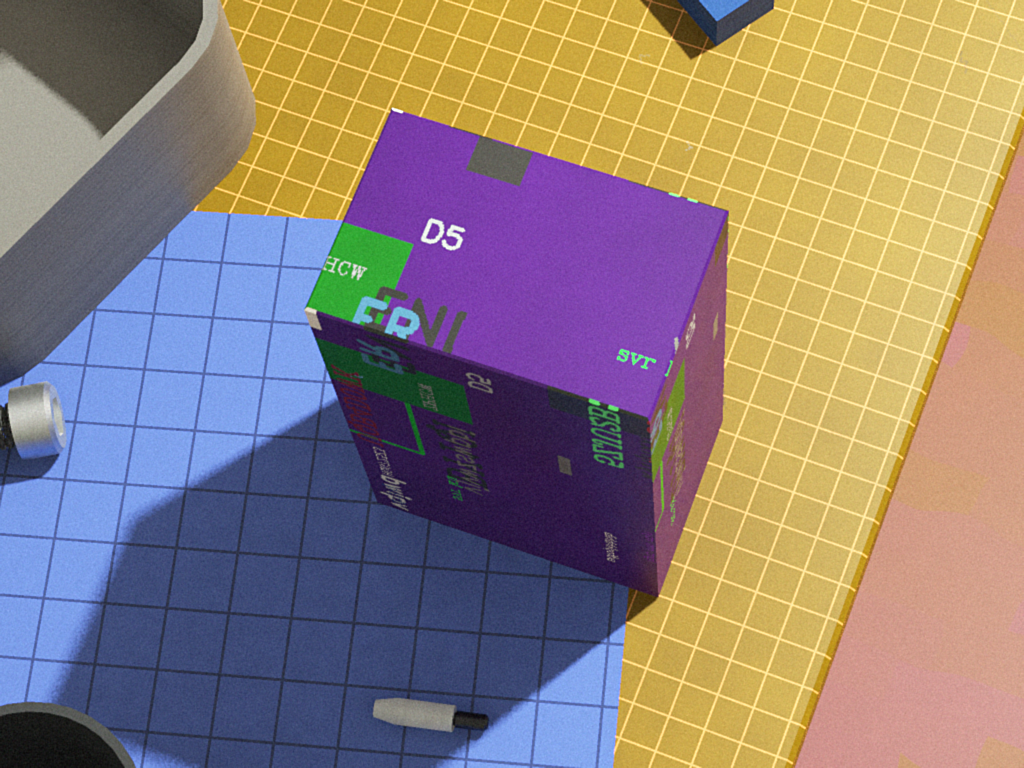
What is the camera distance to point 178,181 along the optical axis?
0.83 meters

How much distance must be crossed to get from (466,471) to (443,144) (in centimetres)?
11.5

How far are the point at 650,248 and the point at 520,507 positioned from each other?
5.03 inches

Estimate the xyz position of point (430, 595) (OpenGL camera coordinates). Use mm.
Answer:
(-27, -69, -794)

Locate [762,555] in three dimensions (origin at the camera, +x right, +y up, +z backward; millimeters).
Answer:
(82, -56, -792)

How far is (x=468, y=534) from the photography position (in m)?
0.80

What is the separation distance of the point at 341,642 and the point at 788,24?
0.895ft

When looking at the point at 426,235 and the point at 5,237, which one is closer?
the point at 426,235

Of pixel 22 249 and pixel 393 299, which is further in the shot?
pixel 22 249

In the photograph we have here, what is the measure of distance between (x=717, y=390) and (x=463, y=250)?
13.9 centimetres

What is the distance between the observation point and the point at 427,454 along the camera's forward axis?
2.414ft

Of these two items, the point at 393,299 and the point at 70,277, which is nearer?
the point at 393,299

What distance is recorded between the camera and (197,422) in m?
0.82

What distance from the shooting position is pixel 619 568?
2.537ft

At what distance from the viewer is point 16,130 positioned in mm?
866

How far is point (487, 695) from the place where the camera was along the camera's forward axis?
2.561ft

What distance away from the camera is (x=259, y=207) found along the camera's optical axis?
0.85 meters
